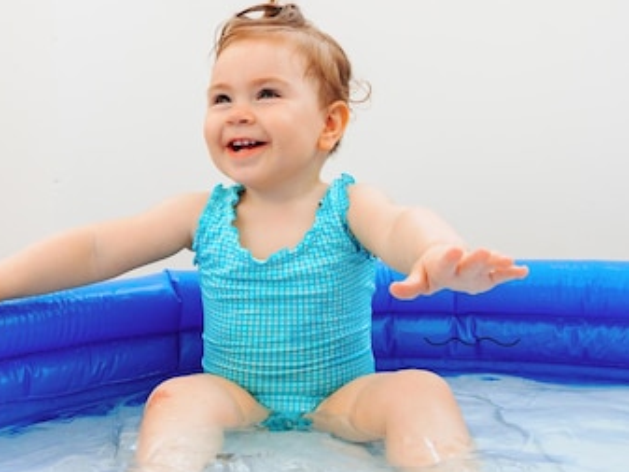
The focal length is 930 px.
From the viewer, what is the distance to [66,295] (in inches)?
47.9

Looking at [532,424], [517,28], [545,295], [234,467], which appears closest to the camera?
[234,467]

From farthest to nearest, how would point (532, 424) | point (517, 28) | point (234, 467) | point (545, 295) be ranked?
point (517, 28)
point (545, 295)
point (532, 424)
point (234, 467)

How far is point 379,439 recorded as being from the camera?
3.33 feet

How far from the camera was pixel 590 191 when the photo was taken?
1658 millimetres

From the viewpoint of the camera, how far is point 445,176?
5.83 ft

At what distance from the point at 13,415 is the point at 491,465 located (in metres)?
0.60

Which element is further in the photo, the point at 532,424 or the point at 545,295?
the point at 545,295

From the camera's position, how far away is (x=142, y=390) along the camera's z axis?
131 cm

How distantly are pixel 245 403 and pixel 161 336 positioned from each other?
0.87ft

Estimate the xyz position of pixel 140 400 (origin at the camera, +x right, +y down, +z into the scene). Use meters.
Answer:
(-0.24, 0.22, 1.27)

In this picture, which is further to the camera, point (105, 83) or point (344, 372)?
point (105, 83)

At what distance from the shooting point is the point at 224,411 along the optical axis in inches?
40.6

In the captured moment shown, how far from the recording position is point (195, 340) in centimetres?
136

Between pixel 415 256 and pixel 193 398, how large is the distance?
0.29m

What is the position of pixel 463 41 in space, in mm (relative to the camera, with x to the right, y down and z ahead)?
(280, -364, 1753)

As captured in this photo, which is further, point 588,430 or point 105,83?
point 105,83

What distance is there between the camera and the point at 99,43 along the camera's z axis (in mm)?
1896

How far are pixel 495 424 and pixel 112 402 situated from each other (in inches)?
20.1

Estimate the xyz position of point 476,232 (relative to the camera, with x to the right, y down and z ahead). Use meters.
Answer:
(0.30, -0.01, 1.75)

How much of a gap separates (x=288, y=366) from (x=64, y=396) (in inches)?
12.1

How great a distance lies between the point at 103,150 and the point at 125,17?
276mm

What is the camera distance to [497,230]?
174 centimetres
